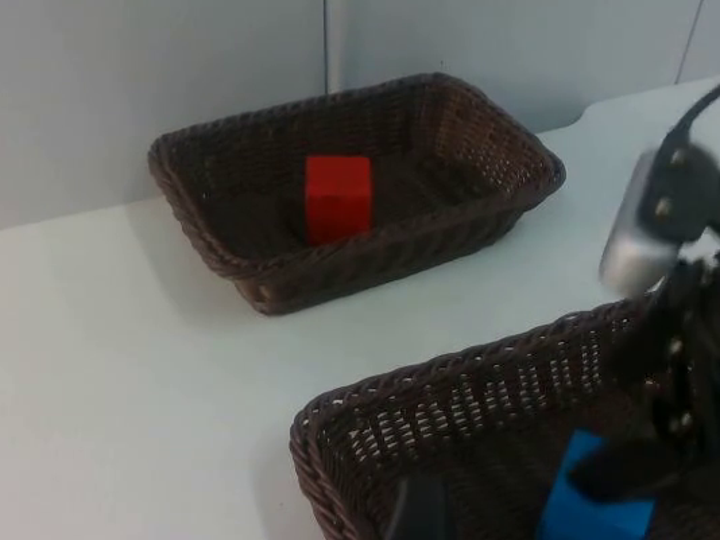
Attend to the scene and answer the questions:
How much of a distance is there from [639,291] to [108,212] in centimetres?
51.1

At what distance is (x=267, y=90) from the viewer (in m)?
0.695

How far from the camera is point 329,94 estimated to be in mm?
714

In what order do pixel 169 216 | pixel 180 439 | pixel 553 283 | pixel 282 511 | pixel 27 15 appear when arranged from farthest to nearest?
1. pixel 169 216
2. pixel 553 283
3. pixel 27 15
4. pixel 180 439
5. pixel 282 511

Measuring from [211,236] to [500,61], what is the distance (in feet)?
1.172

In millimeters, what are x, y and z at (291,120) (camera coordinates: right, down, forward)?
(-57, -124, 695)

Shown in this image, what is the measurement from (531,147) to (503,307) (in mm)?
137

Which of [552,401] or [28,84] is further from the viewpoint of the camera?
[28,84]

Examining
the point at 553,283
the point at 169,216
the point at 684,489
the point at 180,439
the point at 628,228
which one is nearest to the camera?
the point at 628,228

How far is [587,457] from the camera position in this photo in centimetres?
41.0

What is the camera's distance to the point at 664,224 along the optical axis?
29.8 centimetres

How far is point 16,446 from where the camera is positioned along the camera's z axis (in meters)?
0.519

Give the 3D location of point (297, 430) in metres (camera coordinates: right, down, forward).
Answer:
(-0.035, 0.089, 0.454)

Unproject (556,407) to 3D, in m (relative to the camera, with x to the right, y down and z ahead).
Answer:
(0.127, 0.089, 0.533)

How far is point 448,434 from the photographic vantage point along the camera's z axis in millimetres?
509

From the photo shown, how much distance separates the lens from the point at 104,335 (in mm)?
593

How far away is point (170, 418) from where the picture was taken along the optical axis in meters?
0.539

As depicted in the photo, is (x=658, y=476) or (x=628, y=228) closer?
(x=628, y=228)

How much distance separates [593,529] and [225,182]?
16.11 inches

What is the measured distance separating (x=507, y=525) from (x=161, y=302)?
0.304 metres

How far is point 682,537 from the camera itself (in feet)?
1.531

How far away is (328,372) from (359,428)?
0.094 meters

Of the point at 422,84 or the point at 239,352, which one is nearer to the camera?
the point at 239,352
